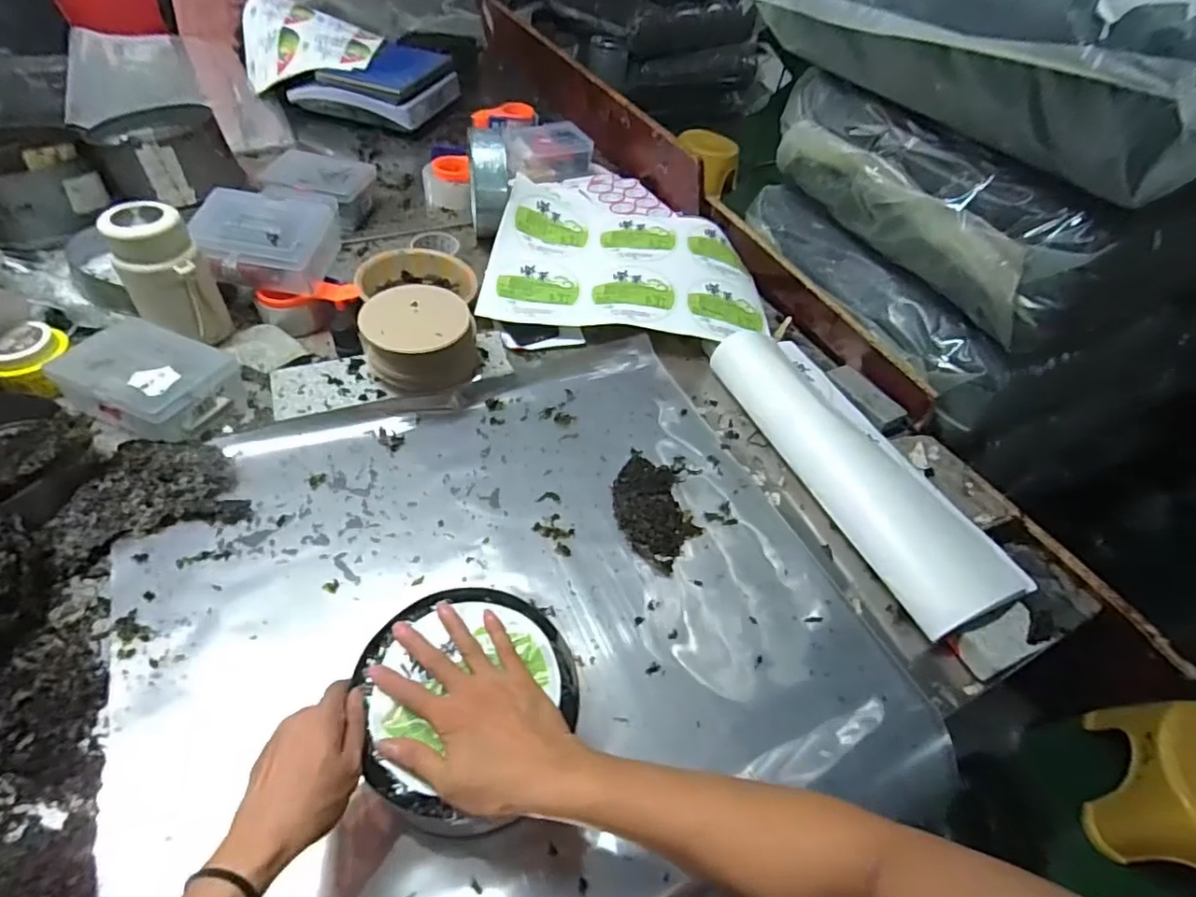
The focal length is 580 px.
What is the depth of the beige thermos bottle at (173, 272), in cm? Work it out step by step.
Endpoints: (134, 200), (209, 345)
Actual size ≈ 21.8 cm
Size in the image = sqrt((209 - 134)^2 + (345 - 200)^2) = 163 px
Distance = focal length * actual size / size in the image = 580 * 21.8 / 163 = 77.6 cm
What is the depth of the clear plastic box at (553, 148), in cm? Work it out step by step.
Endpoints: (506, 151), (593, 151)
Actual size ≈ 19.9 cm
Size in the image = 593 - 506 = 87 px
Distance = focal length * actual size / size in the image = 580 * 19.9 / 87 = 132.7 cm
